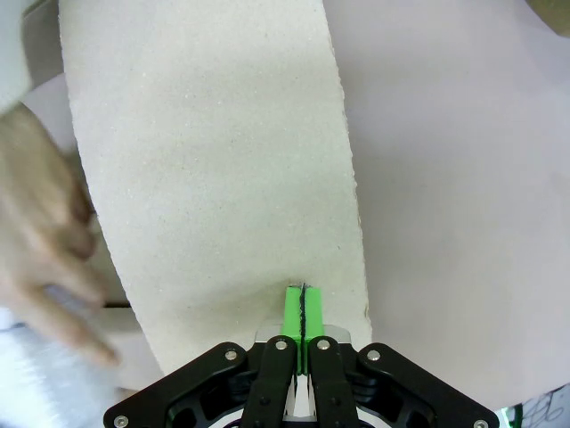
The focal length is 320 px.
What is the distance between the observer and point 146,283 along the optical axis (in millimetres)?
134

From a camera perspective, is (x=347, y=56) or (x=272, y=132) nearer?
(x=272, y=132)

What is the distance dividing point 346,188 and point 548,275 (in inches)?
9.32

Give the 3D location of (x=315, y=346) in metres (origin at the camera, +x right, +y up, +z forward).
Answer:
(0.010, -0.041, 0.102)

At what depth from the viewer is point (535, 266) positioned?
219 mm

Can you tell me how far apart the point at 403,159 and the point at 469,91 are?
7.0 cm

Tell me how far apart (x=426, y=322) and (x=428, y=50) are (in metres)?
0.211

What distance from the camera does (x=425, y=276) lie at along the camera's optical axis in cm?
23.3

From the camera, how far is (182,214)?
0.126 metres

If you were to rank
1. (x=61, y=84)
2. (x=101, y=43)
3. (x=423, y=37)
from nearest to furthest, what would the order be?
(x=101, y=43) < (x=423, y=37) < (x=61, y=84)

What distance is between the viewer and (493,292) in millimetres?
231

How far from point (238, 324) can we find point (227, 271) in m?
0.027

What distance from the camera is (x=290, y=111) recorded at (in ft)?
0.402

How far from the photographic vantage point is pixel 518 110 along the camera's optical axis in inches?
7.19

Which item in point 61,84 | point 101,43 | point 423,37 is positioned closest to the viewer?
point 101,43

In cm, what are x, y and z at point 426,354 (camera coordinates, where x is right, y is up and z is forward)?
(12.7, -12.0, 25.8)

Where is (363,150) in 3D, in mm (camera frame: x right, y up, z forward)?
(52, 48, 208)

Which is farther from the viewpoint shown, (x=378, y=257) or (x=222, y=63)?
(x=378, y=257)

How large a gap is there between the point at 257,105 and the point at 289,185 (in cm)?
3.5

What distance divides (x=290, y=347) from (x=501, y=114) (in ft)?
0.693

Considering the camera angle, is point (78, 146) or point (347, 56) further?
point (347, 56)

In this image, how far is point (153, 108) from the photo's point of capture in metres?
0.112

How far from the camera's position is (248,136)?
125 millimetres
